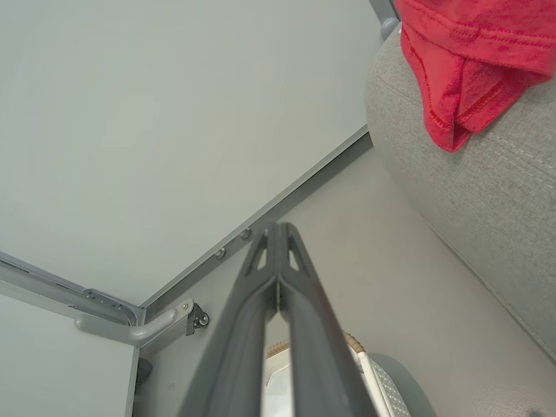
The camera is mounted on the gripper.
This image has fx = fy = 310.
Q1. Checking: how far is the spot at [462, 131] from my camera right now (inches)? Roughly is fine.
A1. 9

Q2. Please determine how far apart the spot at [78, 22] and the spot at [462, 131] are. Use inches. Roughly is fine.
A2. 23

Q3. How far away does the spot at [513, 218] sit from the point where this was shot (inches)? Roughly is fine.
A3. 8

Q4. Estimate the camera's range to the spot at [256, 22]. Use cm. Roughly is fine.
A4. 53

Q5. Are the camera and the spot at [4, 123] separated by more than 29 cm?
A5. yes

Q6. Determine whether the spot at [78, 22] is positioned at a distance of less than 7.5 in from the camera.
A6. no

